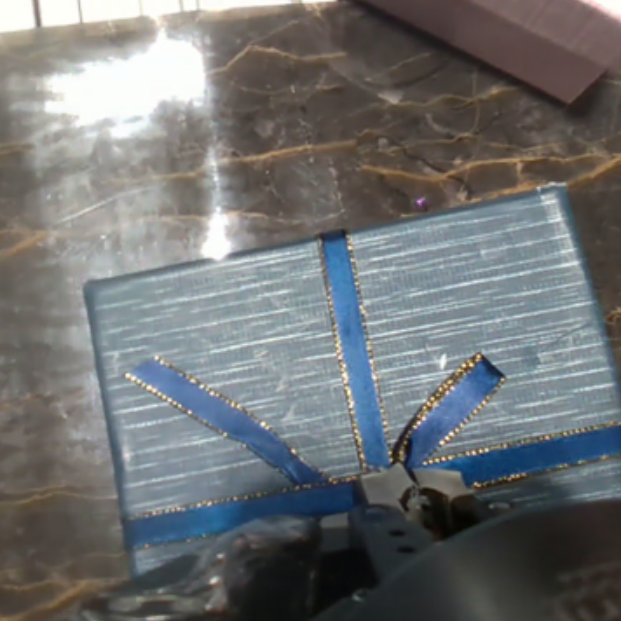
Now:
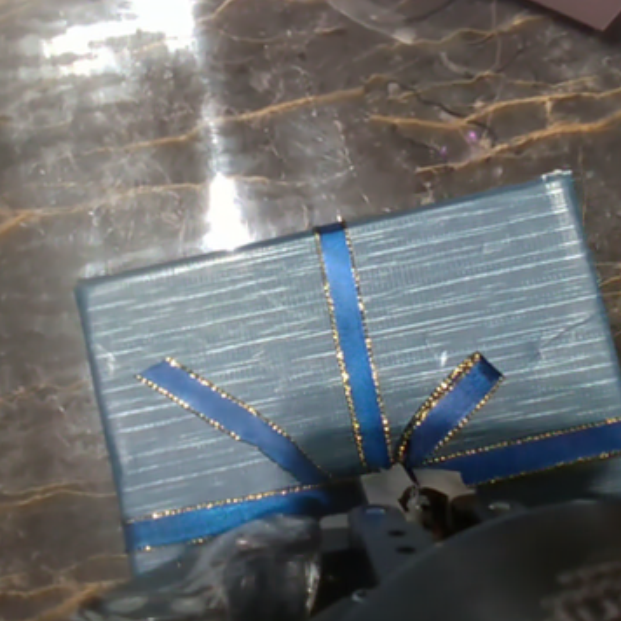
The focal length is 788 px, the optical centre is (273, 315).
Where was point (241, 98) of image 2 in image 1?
[246, 142]
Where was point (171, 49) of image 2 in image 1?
[186, 95]
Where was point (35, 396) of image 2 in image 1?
[40, 403]
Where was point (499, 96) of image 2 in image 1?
[476, 156]
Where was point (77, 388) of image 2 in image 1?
[80, 396]
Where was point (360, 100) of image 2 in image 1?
[353, 151]
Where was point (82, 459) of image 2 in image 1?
[81, 463]
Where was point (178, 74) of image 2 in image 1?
[191, 117]
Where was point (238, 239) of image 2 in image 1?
hidden
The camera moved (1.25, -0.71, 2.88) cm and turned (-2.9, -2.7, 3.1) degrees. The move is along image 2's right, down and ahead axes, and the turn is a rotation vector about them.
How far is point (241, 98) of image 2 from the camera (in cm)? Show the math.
In image 1: (246, 142)
Lens distortion: small
Without the rotation = (246, 142) rotated by (2.9, 2.7, -3.1) degrees = (273, 101)
Shift in x = 273 - 241 = 32 px
Pixels from centre = 273 - 273 = 0 px
Depth = (focal length · move right - pixels from centre · move ahead) / shift = (788 · 1.25 - 0 · 2.88) / 32 = (985 - 0) / 32 = 985 / 32 = 30.8 cm
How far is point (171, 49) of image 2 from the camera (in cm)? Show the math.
In image 1: (186, 95)
Lens distortion: small
Without the rotation = (186, 95) rotated by (2.9, 2.7, -3.1) degrees = (209, 57)
Shift in x = 209 - 171 = 38 px
Pixels from centre = 209 - 273 = -64 px
Depth = (focal length · move right - pixels from centre · move ahead) / shift = (788 · 1.25 - (-64) · 2.88) / 38 = (985 - (-184.32)) / 38 = 1169.32 / 38 = 30.8 cm
